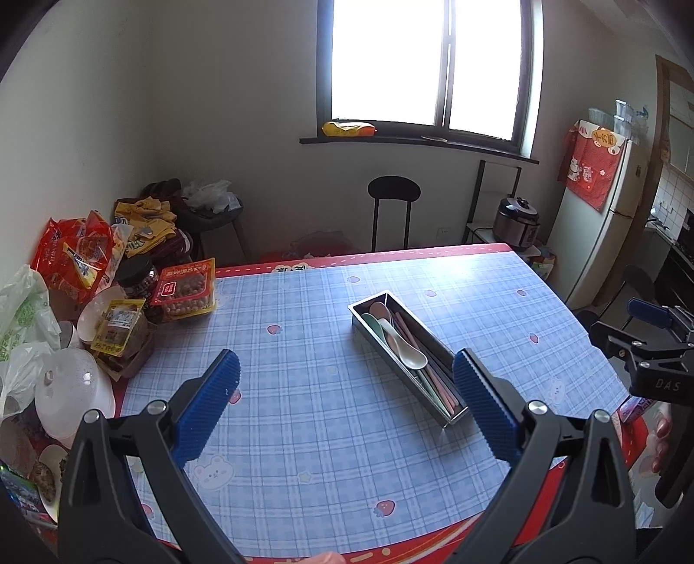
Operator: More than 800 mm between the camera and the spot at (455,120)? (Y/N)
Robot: Y
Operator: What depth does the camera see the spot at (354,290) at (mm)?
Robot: 608 mm from the camera.
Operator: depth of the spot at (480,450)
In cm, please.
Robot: 31.4 cm or so.
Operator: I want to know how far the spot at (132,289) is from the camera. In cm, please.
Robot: Estimated at 42.0 cm.
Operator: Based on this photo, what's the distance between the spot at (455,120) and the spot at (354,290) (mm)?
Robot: Just about 1377 mm.
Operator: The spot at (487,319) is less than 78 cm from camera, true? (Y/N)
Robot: Y
